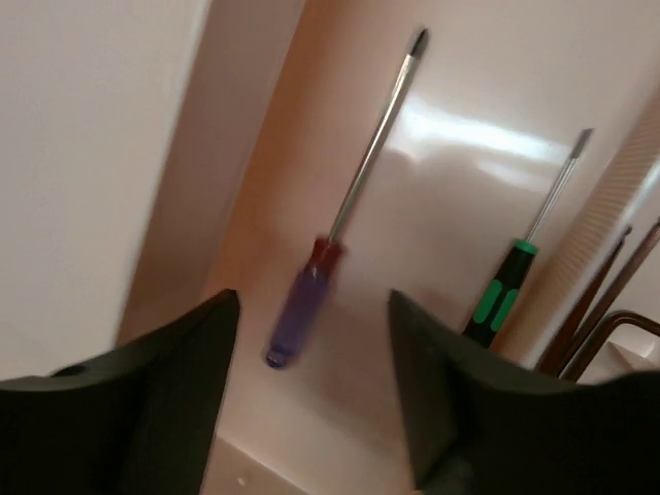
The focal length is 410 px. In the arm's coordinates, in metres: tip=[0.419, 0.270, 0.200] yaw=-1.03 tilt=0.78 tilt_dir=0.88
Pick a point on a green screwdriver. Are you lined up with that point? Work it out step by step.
Green screwdriver: at (496, 303)
Going straight down, the gripper lands at: (349, 272)
Gap right in the picture: about 0.067 m
Gap up in the picture: about -0.007 m
Picture right, in the arm's axes = (cos(yaw), sin(yaw)) = (cos(-1.03), sin(-1.03)) = (0.515, -0.857)
Picture up, in the arm's axes = (-sin(yaw), cos(yaw)) = (0.857, 0.515)
Move = gap right * picture right + gap up * picture up = 0.067 * (0.515, -0.857) + (-0.007) * (0.857, 0.515) = (0.029, -0.061) m
Target = tip + move = (0.419, 0.270) + (0.029, -0.061) = (0.448, 0.209) m
Distance to move = sqrt(0.029^2 + (-0.061)^2) = 0.068 m
Lined up (within 0.02 m)? 0.068 >= 0.02, so no
